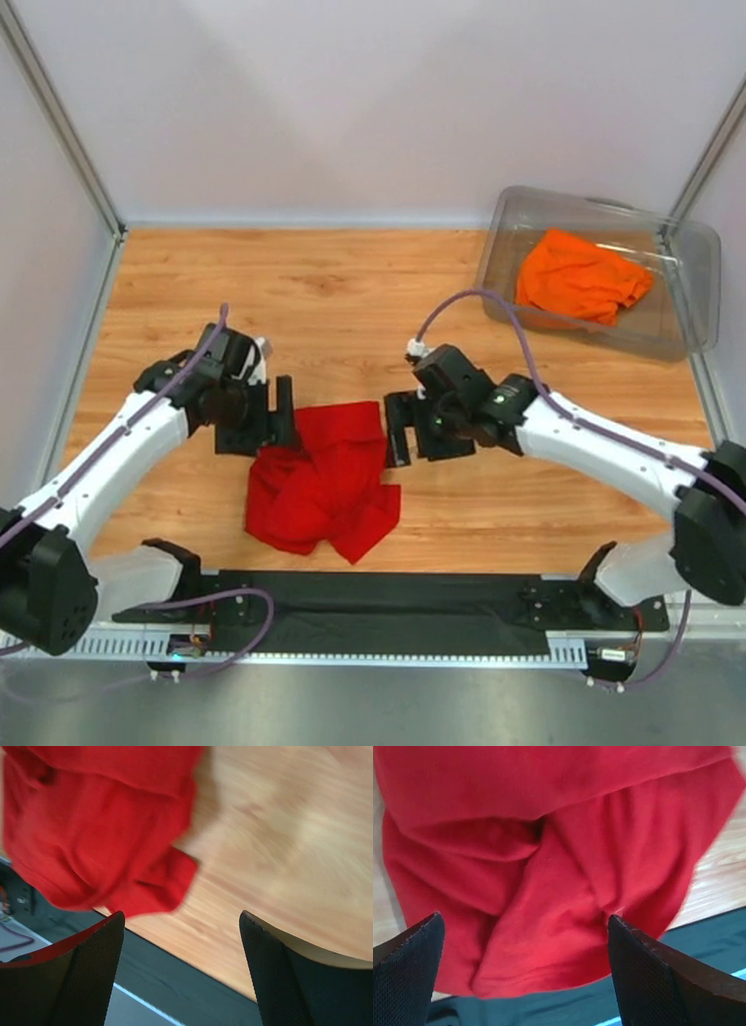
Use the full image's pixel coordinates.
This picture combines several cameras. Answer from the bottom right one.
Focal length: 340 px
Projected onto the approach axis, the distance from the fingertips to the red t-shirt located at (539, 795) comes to 0.072 meters.
